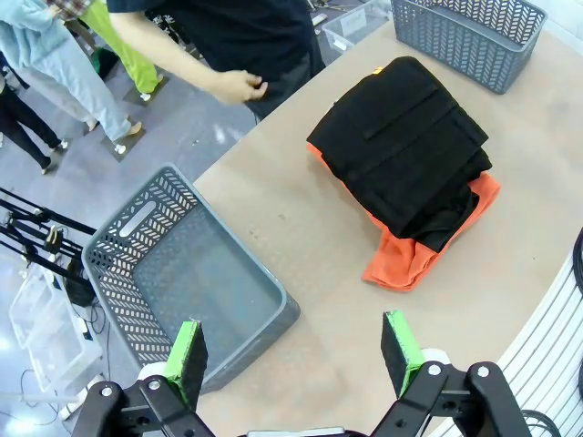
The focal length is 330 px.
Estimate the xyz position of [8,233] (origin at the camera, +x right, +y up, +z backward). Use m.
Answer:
(-1.048, -0.051, -0.899)

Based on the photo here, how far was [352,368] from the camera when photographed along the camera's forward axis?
0.430 m

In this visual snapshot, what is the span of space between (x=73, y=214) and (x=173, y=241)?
1919mm

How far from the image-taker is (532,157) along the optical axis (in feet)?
1.539

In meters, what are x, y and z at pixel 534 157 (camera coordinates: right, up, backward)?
(0.436, 0.112, -0.468)

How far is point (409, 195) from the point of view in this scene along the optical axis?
382 mm

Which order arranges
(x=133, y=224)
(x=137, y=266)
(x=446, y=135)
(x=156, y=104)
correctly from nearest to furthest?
(x=446, y=135) → (x=133, y=224) → (x=137, y=266) → (x=156, y=104)

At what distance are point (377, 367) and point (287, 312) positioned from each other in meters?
0.160

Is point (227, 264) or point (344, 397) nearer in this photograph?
point (344, 397)

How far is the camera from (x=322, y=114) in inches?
23.94

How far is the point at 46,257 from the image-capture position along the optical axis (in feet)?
6.153

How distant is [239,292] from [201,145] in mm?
1541

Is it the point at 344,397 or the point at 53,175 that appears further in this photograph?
the point at 53,175

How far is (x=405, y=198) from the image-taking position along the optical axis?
0.382 metres

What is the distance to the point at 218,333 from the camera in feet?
1.614

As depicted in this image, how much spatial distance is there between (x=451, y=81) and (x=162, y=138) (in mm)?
1848

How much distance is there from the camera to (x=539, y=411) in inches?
13.12
